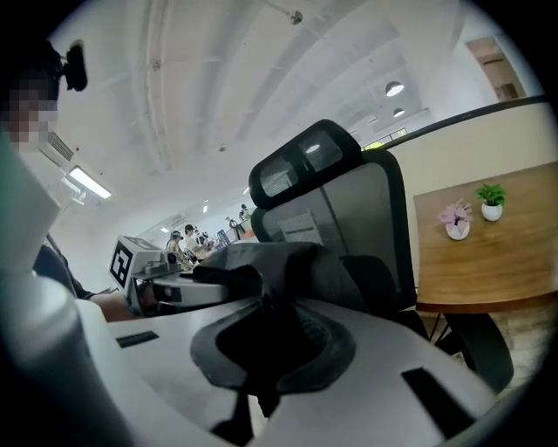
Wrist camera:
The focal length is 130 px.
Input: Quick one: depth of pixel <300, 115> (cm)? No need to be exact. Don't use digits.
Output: Three hundred forty-eight centimetres.
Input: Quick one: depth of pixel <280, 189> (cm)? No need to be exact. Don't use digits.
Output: Forty-four centimetres.
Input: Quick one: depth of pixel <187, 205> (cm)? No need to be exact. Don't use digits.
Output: Three hundred eighty-three centimetres.
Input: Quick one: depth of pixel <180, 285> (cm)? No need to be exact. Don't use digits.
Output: Twelve centimetres.
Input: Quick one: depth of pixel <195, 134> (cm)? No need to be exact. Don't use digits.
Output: Two hundred forty-eight centimetres.
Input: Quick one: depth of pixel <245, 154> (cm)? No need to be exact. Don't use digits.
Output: Four hundred four centimetres.
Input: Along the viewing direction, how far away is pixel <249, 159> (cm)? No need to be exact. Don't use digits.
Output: Four hundred twenty-four centimetres.
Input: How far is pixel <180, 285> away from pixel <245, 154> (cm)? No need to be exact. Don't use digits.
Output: Four hundred sixty-nine centimetres.
